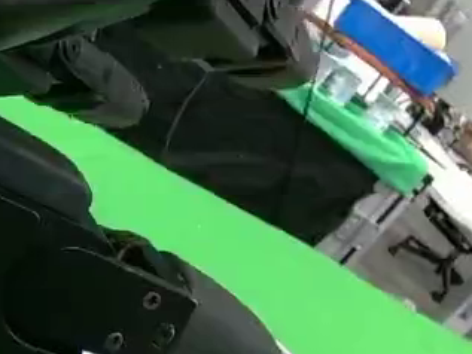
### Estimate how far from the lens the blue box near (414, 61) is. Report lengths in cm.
109.5 centimeters

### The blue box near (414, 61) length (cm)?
23.5 centimeters

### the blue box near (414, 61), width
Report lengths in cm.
7.0 centimeters

